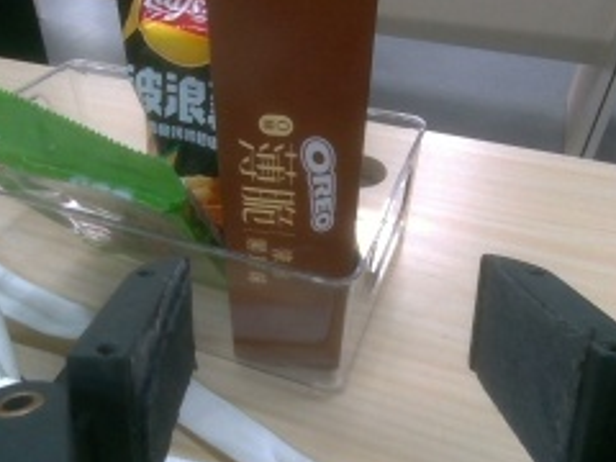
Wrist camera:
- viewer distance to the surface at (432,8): 4.9 feet
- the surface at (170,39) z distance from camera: 0.8 feet
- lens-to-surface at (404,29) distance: 5.1 feet
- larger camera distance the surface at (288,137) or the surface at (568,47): The surface at (568,47)
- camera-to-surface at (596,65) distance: 4.8 feet
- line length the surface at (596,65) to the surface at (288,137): 4.9 feet
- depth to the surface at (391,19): 5.1 feet
